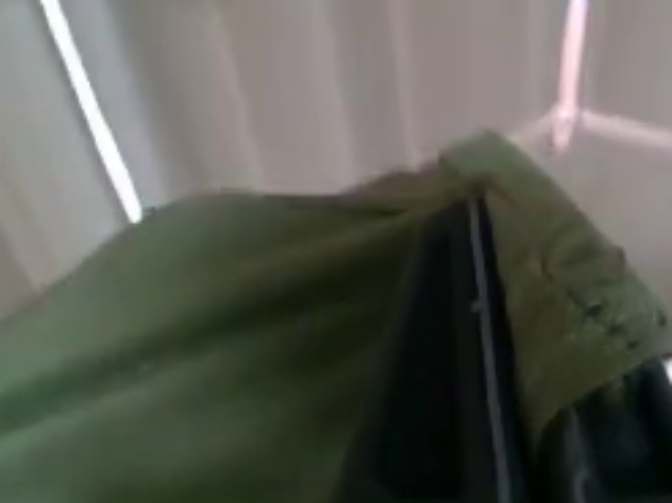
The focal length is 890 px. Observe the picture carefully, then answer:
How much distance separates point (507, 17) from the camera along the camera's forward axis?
0.786 metres

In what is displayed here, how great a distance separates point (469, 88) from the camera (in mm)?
832

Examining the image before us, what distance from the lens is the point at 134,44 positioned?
0.683 meters

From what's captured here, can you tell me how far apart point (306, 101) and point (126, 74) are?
6.45 inches

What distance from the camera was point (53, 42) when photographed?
0.667 metres

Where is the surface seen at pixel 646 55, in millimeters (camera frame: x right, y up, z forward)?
(308, 195, 846)

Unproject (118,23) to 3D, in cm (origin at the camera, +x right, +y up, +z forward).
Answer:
(-15.5, 16.6, 66.1)

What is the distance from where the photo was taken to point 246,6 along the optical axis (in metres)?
0.726

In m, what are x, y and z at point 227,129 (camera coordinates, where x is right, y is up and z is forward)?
(-0.094, 0.110, 0.808)

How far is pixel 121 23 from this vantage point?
0.664 metres

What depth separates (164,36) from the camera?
2.358 ft

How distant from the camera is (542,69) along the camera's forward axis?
835 millimetres

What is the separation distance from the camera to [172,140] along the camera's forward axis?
758 millimetres
